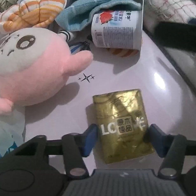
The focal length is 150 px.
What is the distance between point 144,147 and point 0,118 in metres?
0.138

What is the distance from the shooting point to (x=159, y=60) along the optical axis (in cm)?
21.0

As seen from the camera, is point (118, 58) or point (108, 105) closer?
point (108, 105)

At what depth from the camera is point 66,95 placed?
19.3cm

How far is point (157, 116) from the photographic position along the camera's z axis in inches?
7.40

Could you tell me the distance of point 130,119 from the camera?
141mm

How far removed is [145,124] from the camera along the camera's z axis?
0.458 ft

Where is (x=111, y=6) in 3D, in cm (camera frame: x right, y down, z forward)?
(1.3, -11.6, 17.3)

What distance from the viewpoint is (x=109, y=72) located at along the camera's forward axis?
0.203m

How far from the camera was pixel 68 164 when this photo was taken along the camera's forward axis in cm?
7.1

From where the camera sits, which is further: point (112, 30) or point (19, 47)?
point (112, 30)

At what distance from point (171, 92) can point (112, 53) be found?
0.324 feet

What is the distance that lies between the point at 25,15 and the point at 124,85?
16.3 centimetres

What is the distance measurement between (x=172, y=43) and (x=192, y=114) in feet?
0.412

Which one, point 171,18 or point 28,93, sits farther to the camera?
point 171,18

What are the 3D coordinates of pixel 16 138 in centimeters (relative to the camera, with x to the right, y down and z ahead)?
(-8.5, 4.1, 14.1)

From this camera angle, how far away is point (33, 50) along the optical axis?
0.125 m

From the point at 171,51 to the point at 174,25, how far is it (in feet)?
0.383

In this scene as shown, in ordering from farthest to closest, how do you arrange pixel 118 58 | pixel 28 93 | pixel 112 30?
pixel 118 58 → pixel 112 30 → pixel 28 93

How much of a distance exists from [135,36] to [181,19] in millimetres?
94

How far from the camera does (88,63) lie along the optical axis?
145 millimetres

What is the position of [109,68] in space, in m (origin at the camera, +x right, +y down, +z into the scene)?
(0.015, -0.039, 0.204)

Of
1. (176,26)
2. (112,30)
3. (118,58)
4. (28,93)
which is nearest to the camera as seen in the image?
(176,26)
